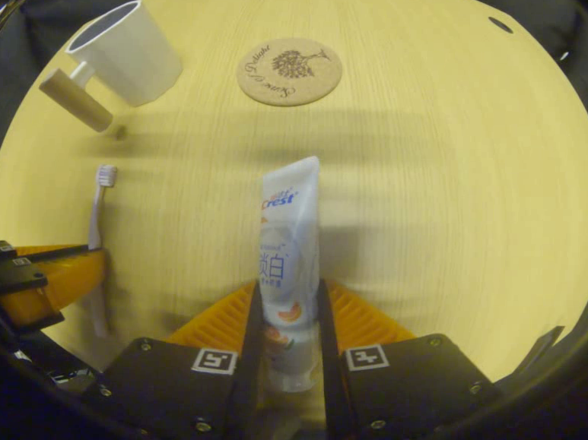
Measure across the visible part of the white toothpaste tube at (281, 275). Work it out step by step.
Physical span ≈ 3.3 cm
Opposite edges: (259, 275), (319, 275)
Apparent span = 319 - 259 = 60 px
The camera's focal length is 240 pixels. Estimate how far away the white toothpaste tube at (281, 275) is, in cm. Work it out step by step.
Distance from the camera = focal length * physical span / apparent span = 240 * 3.3 / 60 = 13.2 cm
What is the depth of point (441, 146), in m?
0.173
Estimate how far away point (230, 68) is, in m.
0.212
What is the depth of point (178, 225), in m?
0.169
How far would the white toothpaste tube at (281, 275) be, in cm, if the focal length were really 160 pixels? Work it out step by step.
Distance from the camera = focal length * physical span / apparent span = 160 * 3.3 / 60 = 8.8 cm
